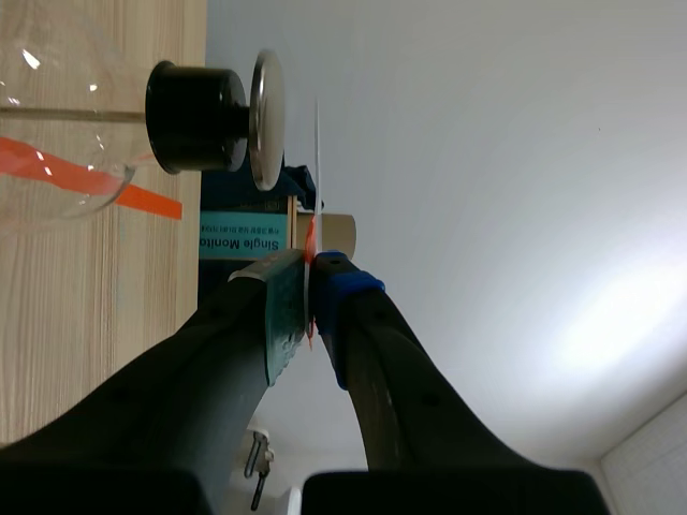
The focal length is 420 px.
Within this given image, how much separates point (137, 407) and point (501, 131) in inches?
42.12

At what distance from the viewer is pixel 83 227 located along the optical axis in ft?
0.942

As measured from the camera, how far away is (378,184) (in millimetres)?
1104

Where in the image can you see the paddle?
[317,161]

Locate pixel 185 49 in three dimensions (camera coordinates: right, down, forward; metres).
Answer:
(-0.183, -0.228, 0.462)

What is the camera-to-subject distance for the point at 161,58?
0.402 meters

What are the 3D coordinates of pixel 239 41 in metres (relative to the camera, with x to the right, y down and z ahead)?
(-0.232, -0.451, 0.877)

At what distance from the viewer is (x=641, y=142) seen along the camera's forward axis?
3.307ft

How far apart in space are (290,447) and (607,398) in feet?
5.303

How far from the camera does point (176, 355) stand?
73 mm

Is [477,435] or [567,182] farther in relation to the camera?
[567,182]

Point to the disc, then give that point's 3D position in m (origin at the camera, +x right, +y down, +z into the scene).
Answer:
(269, 107), at (-0.027, -0.049, 0.140)

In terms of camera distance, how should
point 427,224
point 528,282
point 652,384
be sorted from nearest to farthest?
point 427,224, point 528,282, point 652,384

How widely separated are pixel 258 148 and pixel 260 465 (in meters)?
2.325

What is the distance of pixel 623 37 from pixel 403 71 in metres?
0.463

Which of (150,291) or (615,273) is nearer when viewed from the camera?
(150,291)

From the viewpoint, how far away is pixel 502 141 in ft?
3.342

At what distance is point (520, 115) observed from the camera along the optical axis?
0.976 m

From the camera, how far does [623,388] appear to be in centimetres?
176.4
